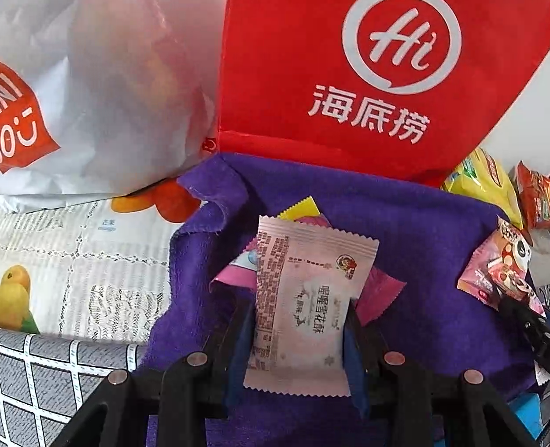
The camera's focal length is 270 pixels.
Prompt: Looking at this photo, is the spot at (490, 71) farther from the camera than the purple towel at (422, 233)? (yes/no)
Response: no

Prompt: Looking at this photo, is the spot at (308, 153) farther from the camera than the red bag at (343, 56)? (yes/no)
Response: yes

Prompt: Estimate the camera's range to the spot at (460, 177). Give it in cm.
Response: 24.8 cm

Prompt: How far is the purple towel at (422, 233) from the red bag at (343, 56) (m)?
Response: 0.176 m

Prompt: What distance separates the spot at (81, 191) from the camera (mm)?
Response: 180 mm

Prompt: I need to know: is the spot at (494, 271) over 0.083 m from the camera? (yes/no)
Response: yes

